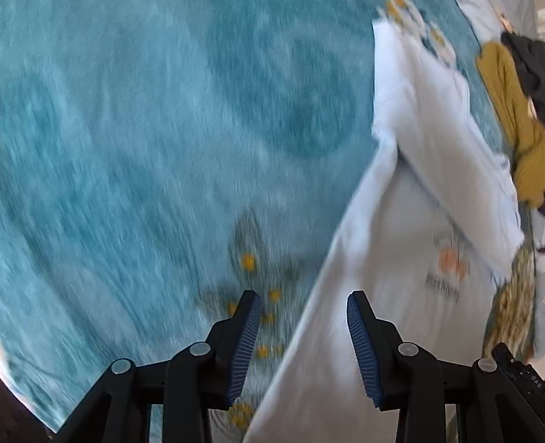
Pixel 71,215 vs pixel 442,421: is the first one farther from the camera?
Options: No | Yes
Yes
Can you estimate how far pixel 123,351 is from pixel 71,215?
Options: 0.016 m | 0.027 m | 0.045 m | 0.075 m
0.075 m
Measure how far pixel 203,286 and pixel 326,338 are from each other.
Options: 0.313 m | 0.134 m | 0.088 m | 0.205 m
0.088 m
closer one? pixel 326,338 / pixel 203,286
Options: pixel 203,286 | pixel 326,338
pixel 203,286
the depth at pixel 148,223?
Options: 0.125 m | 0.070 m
0.125 m
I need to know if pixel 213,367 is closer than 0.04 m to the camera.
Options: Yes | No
No
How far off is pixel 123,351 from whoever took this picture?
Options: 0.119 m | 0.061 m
0.119 m
